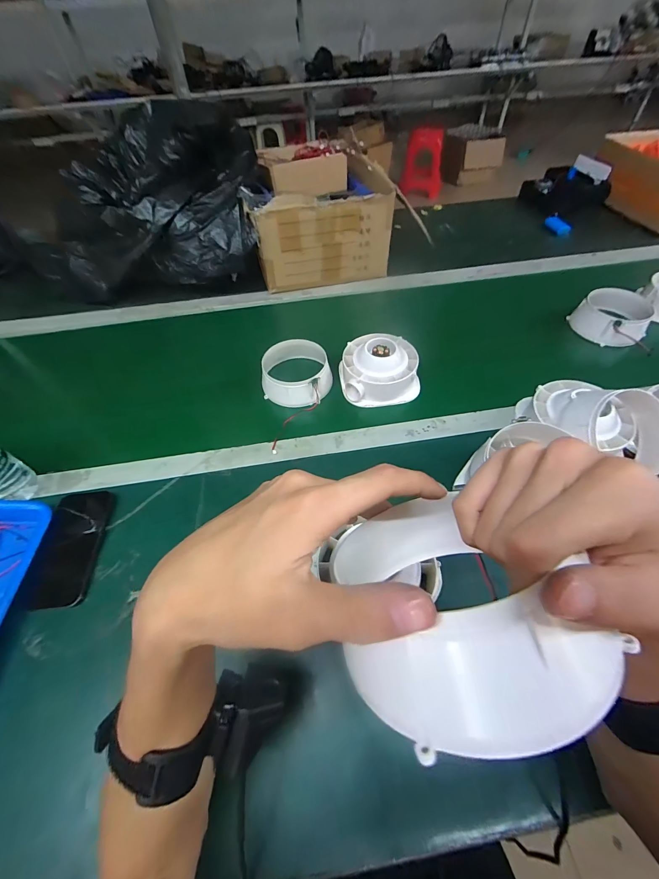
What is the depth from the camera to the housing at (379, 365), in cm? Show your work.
Edge pixels: (338, 370), (417, 370)
Actual span across the view ≈ 13.8 cm
Span in the image = 417 - 338 = 79 px
Focal length ≈ 320 px
Distance = focal length · actual span / span in the image = 320 · 13.8 / 79 = 55.9 cm
